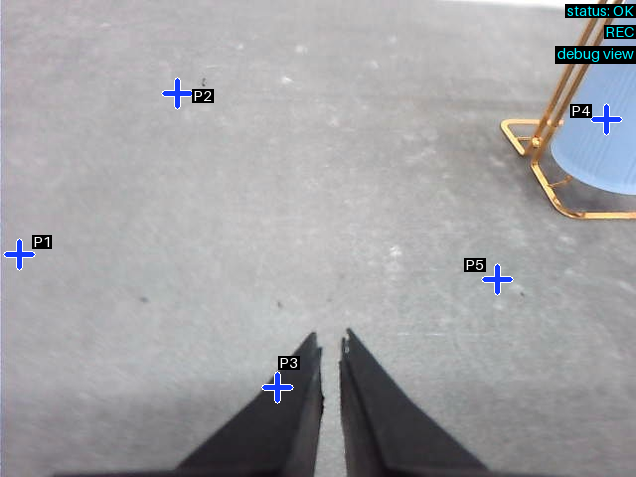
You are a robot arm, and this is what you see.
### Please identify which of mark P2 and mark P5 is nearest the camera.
mark P5

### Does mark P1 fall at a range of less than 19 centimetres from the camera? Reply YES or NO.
NO

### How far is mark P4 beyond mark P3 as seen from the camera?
18.2 centimetres

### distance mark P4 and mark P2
33.5 centimetres

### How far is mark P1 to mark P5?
28.5 centimetres

